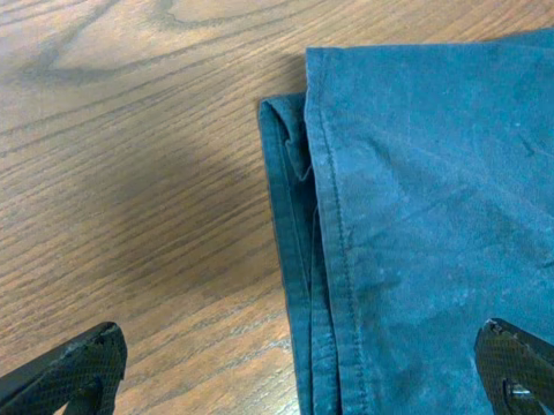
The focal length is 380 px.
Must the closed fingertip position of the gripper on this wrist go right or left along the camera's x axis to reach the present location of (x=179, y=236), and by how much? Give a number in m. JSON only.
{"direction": "left", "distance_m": 0.064}

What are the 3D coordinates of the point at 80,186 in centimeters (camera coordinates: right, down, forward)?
(-12.1, -1.3, 23.8)

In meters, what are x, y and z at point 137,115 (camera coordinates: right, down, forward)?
(-0.092, -0.061, 0.254)

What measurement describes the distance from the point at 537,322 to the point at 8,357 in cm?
30.1

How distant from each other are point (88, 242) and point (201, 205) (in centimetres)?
6.9

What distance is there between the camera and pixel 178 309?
0.709 feet

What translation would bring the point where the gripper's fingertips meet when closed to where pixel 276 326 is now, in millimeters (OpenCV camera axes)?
(-6, 34, 118)

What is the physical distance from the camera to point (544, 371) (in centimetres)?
6.7

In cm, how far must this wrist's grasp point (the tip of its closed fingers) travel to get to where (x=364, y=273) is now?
13.2

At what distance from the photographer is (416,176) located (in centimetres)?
23.4

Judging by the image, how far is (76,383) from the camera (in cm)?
7.8

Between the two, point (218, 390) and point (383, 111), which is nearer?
point (218, 390)

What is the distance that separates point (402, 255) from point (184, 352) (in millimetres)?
137

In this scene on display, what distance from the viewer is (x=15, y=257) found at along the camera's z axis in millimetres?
224

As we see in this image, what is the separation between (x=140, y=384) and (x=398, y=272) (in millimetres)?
156

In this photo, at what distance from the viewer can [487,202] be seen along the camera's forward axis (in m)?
0.230

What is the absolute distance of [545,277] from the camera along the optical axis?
22.0cm

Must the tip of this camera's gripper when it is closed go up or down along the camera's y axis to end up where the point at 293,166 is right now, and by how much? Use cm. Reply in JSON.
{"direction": "up", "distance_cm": 6.0}

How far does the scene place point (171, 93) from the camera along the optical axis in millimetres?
260

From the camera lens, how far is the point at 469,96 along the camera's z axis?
0.255 m

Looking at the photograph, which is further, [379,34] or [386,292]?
[379,34]

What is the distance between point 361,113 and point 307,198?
0.070 meters

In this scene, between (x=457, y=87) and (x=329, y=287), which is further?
(x=457, y=87)

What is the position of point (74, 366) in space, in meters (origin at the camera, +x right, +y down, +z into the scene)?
(-0.040, 0.032, 0.077)

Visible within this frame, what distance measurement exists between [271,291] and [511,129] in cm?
20.0

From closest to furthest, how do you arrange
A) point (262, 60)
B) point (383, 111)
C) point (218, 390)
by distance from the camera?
point (218, 390)
point (383, 111)
point (262, 60)

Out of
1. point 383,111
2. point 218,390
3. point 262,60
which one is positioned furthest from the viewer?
point 262,60
